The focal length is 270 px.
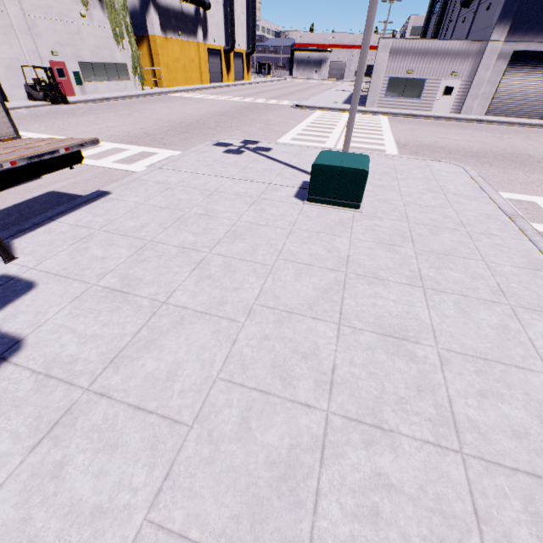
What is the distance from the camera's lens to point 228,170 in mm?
8891

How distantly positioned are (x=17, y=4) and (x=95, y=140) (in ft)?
78.7

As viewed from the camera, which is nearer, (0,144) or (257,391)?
(257,391)

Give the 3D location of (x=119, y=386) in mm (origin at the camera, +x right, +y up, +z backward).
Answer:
(-1649, -1245, -2939)

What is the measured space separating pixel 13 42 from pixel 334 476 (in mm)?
30249

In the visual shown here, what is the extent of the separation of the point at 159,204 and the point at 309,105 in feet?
76.0

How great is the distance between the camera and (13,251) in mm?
4855

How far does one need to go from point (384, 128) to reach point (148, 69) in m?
31.0

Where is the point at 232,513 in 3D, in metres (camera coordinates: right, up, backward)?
(-0.31, -1.90, -2.13)

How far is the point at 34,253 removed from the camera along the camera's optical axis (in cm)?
484

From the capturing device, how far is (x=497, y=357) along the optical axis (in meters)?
3.41

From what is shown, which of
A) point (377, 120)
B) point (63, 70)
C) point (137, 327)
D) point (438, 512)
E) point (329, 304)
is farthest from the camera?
point (63, 70)

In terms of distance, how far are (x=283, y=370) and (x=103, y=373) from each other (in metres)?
2.03

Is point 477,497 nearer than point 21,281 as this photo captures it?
Yes

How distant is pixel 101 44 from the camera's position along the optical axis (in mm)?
24719

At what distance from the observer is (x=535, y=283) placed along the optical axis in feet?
15.3

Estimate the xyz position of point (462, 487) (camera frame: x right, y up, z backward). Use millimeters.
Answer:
(1639, -1850, -2326)

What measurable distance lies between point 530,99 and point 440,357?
30.8m

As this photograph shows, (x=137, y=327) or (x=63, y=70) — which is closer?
(x=137, y=327)

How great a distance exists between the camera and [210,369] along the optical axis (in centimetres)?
314

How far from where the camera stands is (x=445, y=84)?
906 inches

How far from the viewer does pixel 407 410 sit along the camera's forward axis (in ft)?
9.31

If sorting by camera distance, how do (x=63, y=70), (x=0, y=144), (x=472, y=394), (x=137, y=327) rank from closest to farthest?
(x=472, y=394) → (x=137, y=327) → (x=0, y=144) → (x=63, y=70)
